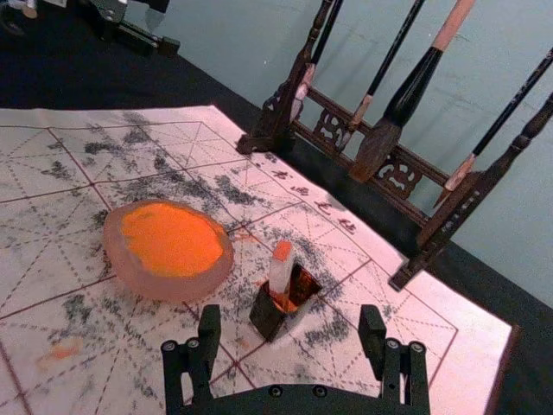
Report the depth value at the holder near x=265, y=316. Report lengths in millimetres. 226 mm.
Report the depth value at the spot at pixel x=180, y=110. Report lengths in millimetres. 486 mm.
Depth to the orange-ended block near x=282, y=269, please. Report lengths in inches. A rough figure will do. 8 in.
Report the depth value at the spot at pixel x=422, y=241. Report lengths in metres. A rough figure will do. 0.35 m.
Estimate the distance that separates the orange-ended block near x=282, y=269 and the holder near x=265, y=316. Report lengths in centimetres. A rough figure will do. 5 cm.
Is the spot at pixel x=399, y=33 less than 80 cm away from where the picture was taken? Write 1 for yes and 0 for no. 1
